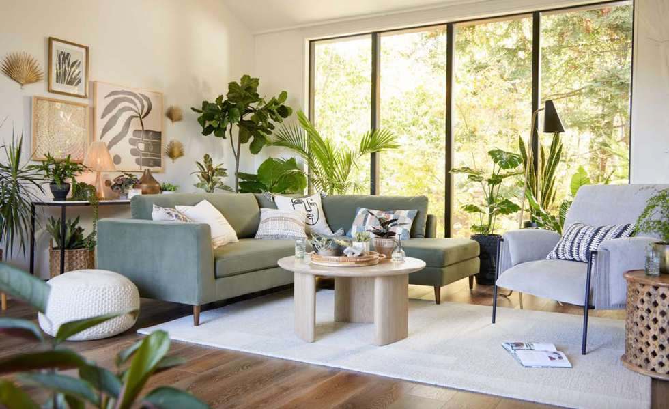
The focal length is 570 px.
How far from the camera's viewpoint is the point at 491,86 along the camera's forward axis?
605 cm

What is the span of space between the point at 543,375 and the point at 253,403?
4.31 feet

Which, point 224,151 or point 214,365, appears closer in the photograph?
point 214,365

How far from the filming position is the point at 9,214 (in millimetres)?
3941

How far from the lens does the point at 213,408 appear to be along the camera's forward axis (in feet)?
6.97

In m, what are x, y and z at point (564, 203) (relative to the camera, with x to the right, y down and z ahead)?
(2.18, -0.01, 5.39)

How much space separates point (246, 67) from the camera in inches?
285

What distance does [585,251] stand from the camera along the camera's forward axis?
336 cm

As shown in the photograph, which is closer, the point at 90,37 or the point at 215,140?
the point at 90,37

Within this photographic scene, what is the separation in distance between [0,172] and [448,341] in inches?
131

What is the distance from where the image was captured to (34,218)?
4125mm

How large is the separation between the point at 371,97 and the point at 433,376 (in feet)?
15.2

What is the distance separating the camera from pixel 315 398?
2309mm

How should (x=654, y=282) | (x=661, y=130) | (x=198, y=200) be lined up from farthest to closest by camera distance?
(x=661, y=130)
(x=198, y=200)
(x=654, y=282)

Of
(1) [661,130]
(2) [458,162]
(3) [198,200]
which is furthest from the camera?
(2) [458,162]

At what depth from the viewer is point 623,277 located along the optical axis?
9.31ft

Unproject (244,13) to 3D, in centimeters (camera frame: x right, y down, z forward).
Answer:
(-111, -235, 702)

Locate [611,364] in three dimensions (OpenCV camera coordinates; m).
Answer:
(1.34, 0.77, 2.74)

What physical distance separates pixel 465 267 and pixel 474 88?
8.06 ft

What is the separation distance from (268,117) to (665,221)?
448 centimetres

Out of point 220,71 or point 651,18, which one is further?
point 220,71

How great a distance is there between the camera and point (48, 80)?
4.84m

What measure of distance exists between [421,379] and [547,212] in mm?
3677
